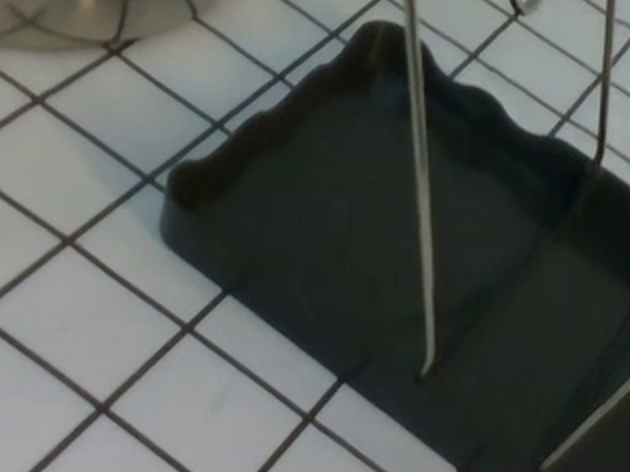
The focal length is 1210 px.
The camera is separated from the point at [3, 471] by 35.5 cm.
The camera is separated from the point at [473, 121] by 48.9 cm.
The camera is separated from the point at [583, 11] by 56.4 cm.
The camera is separated from the point at [83, 113] by 44.6 cm.
